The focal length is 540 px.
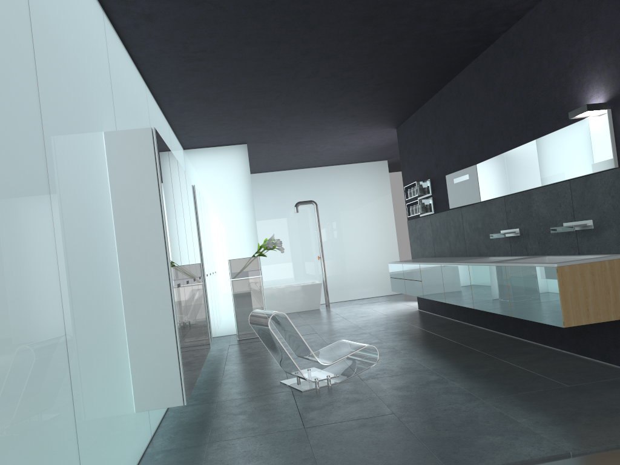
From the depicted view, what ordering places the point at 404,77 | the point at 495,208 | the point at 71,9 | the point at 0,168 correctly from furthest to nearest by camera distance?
1. the point at 404,77
2. the point at 495,208
3. the point at 71,9
4. the point at 0,168

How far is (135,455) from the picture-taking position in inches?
159

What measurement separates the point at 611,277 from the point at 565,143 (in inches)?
60.1

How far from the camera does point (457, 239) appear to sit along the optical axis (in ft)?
28.3

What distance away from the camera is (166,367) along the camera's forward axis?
13.8 feet

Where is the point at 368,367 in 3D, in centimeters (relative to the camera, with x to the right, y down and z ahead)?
(65, 136, 595)

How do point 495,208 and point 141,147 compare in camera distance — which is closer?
point 141,147

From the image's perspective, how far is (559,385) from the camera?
15.6 feet

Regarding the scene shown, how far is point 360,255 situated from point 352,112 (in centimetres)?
617

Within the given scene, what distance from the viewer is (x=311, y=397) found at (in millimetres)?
5352

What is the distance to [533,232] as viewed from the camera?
632 centimetres

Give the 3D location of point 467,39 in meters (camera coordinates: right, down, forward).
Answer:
(1.92, -2.49, 6.54)

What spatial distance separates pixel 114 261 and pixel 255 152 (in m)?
8.11

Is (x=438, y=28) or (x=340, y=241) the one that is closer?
(x=438, y=28)

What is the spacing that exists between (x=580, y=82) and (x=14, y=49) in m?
4.85

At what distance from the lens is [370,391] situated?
17.4ft

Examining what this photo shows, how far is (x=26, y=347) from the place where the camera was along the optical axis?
235cm

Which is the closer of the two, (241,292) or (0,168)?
(0,168)

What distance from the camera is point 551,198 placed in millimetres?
5866

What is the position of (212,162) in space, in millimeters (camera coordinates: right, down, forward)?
(-1954, -1631, 10725)

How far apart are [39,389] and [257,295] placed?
7.53 meters

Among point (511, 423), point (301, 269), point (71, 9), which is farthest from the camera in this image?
point (301, 269)

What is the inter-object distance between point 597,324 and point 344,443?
3042mm
